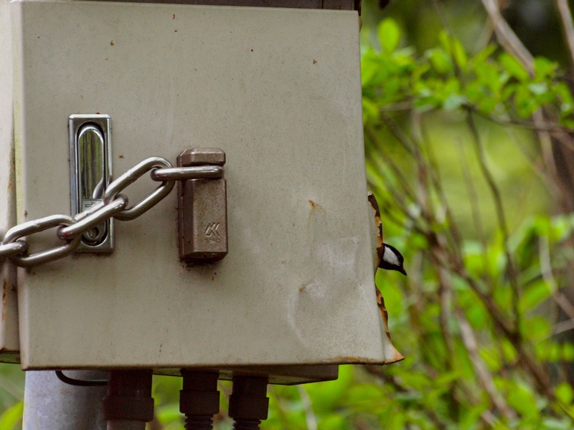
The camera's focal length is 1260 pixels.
Operator: what is distance of the padlock near (201, 209) to the camera
Use centimeters. Round it. Spell it out.
Robot: one hundred thirteen centimetres
Operator: What's the distance to the spot at pixel (92, 25) from the camera position, in centimeters? Round it. Spell it out.
Robot: one hundred sixteen centimetres
Operator: How much distance separates the camera from the spot at pixel (41, 213), in centimeters? Round it. Spell it out.
Robot: one hundred twelve centimetres
Operator: Give the depth of the spot at pixel (153, 206) relative to the camera. Use centimeters. Round it. Spell it out.
Robot: one hundred thirteen centimetres
